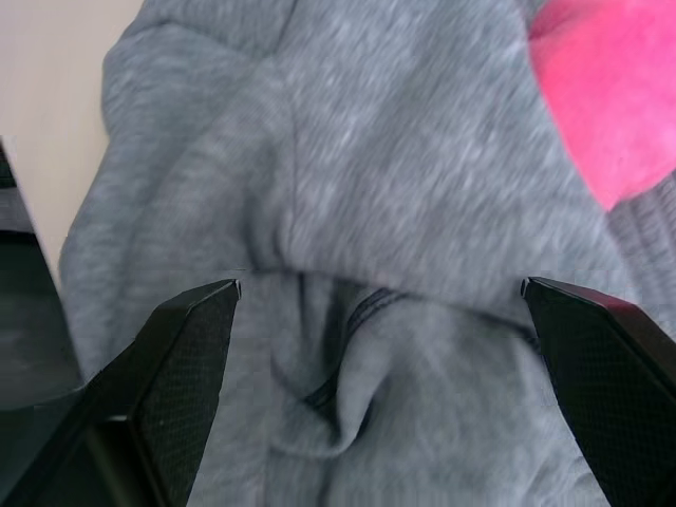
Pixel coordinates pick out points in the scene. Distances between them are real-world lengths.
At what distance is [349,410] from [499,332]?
0.042m

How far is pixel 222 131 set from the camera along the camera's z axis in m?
0.110

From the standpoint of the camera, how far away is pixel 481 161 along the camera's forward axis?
0.104m

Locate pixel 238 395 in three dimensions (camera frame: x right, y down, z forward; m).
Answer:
(-0.024, 0.036, 0.104)

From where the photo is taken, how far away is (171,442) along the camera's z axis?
0.065 m

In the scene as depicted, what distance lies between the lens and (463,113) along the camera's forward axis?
10.5 cm

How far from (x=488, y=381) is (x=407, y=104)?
74mm

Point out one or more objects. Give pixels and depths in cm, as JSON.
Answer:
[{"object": "pink toy", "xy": [613, 95], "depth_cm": 11.4}]

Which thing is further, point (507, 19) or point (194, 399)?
point (507, 19)

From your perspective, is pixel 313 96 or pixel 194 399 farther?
pixel 313 96

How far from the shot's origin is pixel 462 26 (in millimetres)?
111

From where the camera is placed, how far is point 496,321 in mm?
104

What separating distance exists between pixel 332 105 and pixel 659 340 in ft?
0.293

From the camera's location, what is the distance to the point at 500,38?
0.106 meters

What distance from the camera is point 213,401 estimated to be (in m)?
0.086

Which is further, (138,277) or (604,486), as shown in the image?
(138,277)

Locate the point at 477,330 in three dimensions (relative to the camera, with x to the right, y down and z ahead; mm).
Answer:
(37, 20, 106)

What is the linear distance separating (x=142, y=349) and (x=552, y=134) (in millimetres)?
102
